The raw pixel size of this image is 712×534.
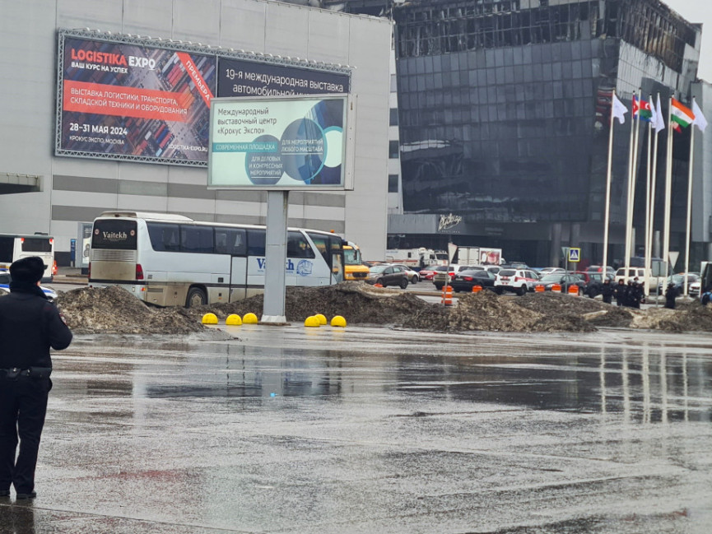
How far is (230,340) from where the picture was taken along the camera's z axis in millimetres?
27855

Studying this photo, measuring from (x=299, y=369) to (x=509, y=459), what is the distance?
9.90 m

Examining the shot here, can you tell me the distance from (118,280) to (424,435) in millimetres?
29907

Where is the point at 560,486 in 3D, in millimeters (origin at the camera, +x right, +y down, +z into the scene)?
(1564, 1678, 9167)

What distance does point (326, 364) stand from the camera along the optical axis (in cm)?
2142

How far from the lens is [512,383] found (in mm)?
18356

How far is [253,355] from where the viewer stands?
23.2 meters

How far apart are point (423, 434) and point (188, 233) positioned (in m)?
31.1

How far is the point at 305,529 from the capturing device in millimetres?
7419

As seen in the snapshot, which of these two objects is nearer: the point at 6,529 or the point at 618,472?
the point at 6,529

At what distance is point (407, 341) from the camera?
29731 mm

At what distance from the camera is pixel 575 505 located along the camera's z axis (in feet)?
27.5

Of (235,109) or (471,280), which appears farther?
(471,280)

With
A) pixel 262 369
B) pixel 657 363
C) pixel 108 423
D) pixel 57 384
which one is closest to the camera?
pixel 108 423

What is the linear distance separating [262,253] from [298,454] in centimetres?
3531

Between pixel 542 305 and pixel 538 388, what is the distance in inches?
1133

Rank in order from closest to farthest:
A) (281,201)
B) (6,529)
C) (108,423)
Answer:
(6,529) → (108,423) → (281,201)

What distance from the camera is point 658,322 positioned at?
137 ft

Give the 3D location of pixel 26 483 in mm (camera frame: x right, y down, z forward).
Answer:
(-2259, 1486, 8116)

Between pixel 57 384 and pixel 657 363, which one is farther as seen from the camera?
pixel 657 363

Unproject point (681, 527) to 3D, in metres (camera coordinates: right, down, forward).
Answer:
(2.09, 1.67, 7.72)

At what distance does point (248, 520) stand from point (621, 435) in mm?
5950

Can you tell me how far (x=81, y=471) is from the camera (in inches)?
366
